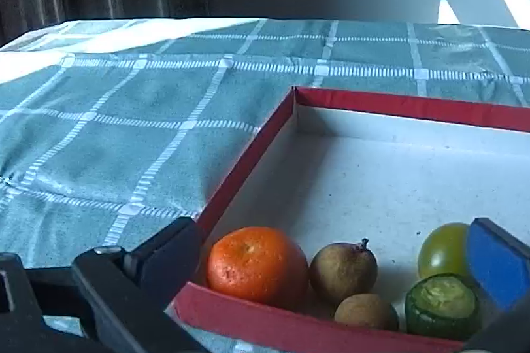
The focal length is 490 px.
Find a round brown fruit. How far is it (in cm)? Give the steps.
Pixel: (342, 268)
Edges: (312, 284), (374, 256)
Size in the image = √((374 − 312)² + (284 − 256)²) = 68 px
Physical size ≈ 3.0 cm
Distance from the camera = focal length × physical size ÷ size in the image = 490 × 3.0 ÷ 68 = 21.6 cm
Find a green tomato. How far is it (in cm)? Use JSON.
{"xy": [440, 253], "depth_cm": 20.2}
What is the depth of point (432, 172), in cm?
30.0
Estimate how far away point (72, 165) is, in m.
0.301
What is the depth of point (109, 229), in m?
0.247
